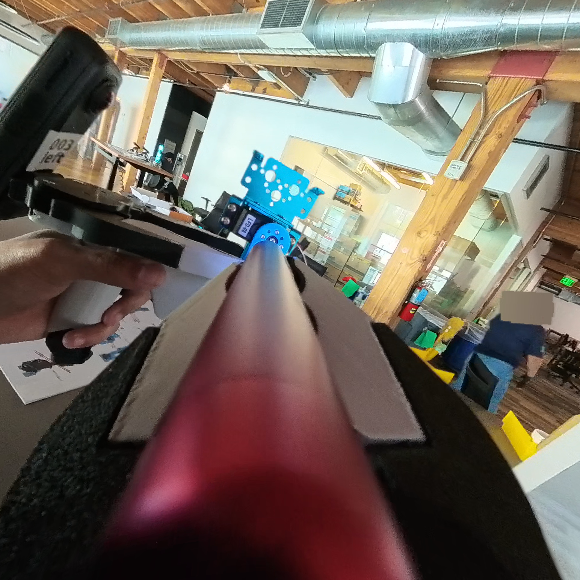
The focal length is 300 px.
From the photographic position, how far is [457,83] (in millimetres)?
2639

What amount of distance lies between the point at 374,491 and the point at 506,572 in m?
0.019

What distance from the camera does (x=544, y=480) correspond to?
0.391 metres

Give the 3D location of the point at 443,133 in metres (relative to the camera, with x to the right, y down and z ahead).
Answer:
(1.543, -1.590, 3.261)

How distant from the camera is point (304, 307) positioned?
100mm

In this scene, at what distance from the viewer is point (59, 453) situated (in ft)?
0.185

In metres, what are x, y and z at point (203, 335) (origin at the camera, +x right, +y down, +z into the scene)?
(-0.026, 0.014, 0.087)

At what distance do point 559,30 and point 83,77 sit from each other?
2.719 m

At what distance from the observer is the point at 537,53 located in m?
2.252

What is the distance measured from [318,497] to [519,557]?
32mm

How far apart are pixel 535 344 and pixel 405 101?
244.8 centimetres

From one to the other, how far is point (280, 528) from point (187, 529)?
0.047 ft

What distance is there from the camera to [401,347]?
88 millimetres

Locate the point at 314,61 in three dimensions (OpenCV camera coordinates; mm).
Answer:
(241, -2553, 3476)

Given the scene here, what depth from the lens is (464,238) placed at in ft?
12.576

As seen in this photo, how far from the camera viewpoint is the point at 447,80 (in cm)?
264.8

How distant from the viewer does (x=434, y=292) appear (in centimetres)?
393.4
